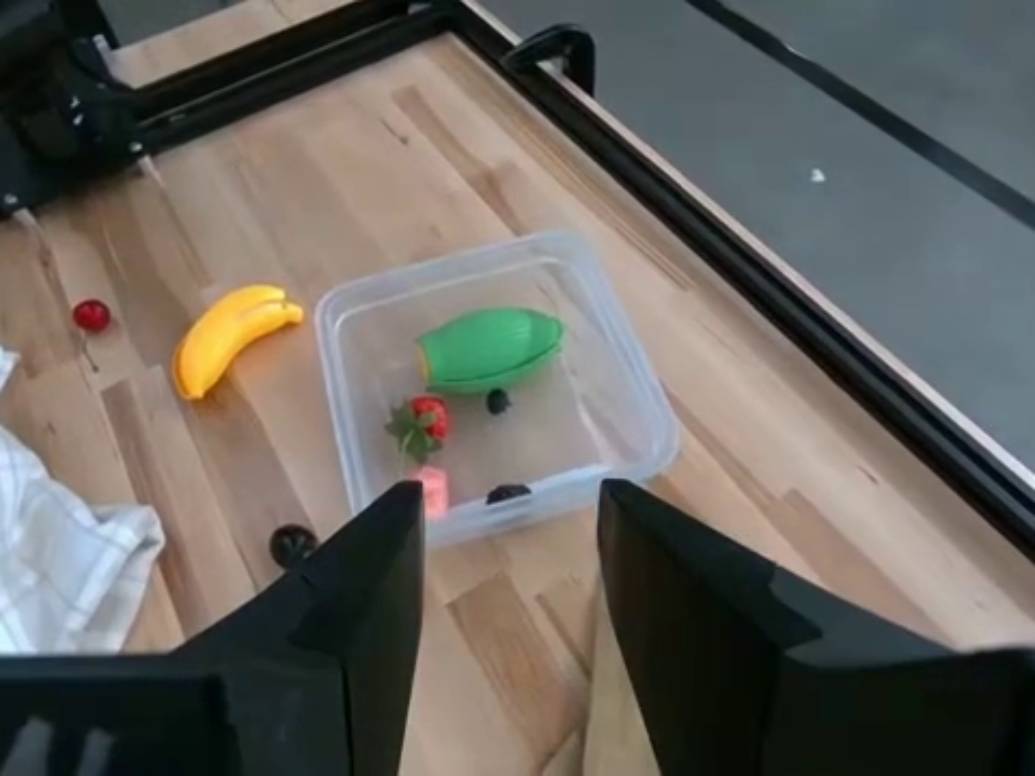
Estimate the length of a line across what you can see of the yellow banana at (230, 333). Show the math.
True span: about 9.3 cm
Endpoints: (173, 378), (283, 292)
Apparent span = sqrt((283 - 173)^2 + (378 - 292)^2) = 140 px
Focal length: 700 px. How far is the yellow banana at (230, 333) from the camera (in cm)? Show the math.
Distance = focal length * true span / apparent span = 700 * 9.3 / 140 = 46.5 cm
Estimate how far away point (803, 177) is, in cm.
171.2
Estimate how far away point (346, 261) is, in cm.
51.8
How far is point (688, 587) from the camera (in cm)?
7.3
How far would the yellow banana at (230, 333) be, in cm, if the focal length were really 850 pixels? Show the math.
Distance = focal length * true span / apparent span = 850 * 9.3 / 140 = 56.5 cm
